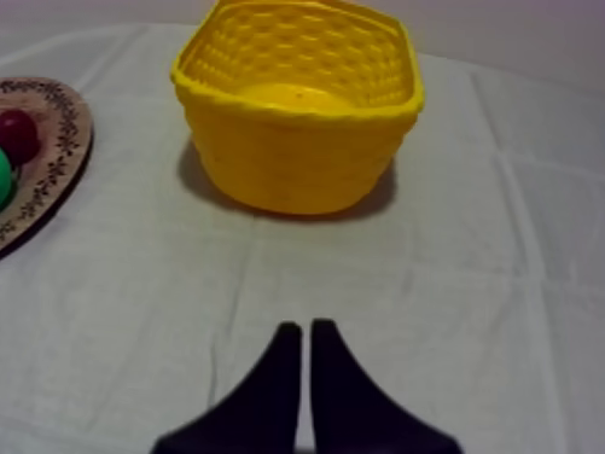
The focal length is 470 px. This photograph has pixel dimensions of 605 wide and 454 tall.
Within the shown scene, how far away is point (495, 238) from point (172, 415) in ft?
0.94

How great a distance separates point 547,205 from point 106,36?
1.881 ft

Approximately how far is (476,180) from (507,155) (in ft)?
0.24

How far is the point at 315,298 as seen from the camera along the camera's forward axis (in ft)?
1.03

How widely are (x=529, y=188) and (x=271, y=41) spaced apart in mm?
300

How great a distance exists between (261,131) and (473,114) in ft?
1.04

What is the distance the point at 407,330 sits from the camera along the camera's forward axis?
0.990ft

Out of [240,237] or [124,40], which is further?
[124,40]

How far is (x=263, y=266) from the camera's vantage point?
328mm

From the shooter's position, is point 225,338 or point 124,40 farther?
point 124,40

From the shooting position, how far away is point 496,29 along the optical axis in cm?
57.4

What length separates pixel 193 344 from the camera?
27.9 centimetres

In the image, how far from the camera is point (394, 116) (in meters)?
0.29

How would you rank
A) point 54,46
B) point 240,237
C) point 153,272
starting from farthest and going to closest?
point 54,46, point 240,237, point 153,272

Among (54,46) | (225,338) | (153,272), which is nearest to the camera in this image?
(225,338)

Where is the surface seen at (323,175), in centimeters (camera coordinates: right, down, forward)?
(1.4, -3.5, 32.3)

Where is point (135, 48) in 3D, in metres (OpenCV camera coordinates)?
(-0.211, -0.223, 0.534)

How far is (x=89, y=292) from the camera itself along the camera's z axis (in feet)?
0.97

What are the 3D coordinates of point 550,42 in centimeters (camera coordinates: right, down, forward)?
(35.7, -27.0, 57.7)

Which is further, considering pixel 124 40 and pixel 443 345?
pixel 124 40

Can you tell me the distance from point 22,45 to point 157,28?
198 millimetres

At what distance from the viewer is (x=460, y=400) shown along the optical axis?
268mm

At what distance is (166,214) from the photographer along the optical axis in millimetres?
352
